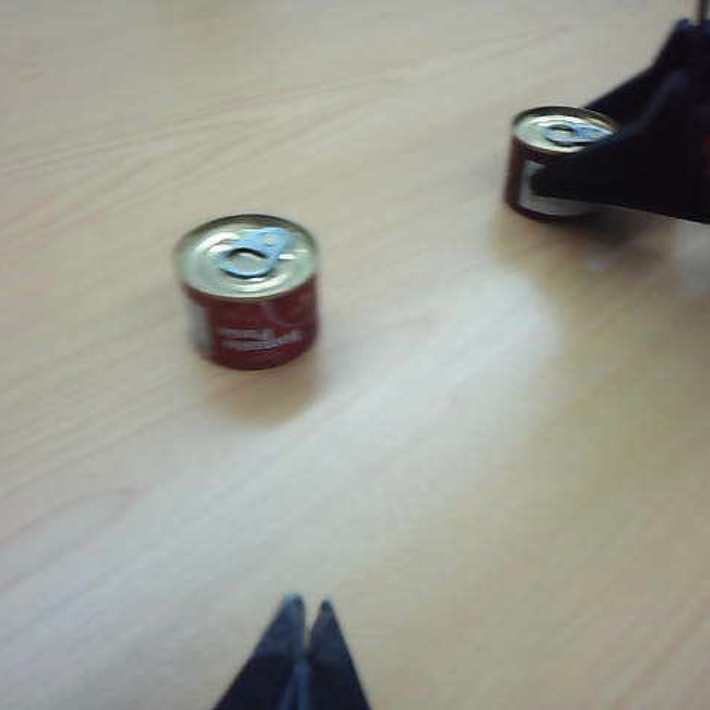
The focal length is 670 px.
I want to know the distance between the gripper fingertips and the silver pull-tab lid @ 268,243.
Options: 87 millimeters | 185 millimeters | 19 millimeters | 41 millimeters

185 millimeters

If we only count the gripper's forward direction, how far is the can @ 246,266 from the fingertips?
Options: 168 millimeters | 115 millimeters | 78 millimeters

168 millimeters

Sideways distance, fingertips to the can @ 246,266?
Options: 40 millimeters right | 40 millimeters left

40 millimeters left

